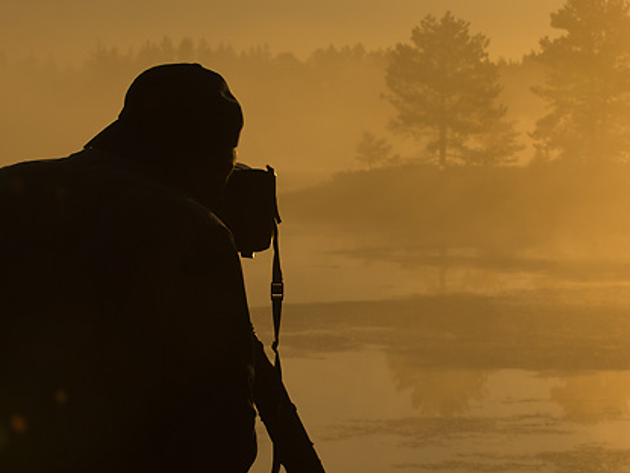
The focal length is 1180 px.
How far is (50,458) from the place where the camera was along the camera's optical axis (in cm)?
192

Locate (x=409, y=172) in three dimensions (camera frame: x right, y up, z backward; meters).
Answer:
(5.04, 3.43, -62.62)

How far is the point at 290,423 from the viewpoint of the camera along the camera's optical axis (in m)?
2.46

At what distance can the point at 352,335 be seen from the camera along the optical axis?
1773 centimetres

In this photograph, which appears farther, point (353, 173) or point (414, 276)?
point (353, 173)

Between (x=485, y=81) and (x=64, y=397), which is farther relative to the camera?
(x=485, y=81)

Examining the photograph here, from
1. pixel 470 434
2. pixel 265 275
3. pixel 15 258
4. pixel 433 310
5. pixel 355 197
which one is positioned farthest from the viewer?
pixel 355 197

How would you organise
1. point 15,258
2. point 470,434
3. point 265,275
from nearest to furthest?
1. point 15,258
2. point 470,434
3. point 265,275

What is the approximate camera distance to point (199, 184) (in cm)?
214

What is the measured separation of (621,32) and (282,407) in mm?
62072

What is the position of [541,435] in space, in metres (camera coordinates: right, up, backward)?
(2.18, -1.92, -11.36)

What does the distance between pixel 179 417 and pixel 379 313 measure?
1863 centimetres

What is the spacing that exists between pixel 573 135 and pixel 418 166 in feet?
27.4

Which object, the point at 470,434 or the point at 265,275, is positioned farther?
the point at 265,275

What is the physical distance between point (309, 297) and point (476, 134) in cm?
4679

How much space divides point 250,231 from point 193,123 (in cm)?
33

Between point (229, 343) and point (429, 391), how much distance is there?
1185 cm

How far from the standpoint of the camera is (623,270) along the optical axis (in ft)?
95.7

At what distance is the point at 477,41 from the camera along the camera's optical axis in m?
67.1

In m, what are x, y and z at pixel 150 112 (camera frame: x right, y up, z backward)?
(-0.29, 0.22, -2.10)

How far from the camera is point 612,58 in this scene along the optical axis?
61.6 m

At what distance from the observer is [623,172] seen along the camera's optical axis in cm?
5889

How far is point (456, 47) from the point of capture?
67.0m
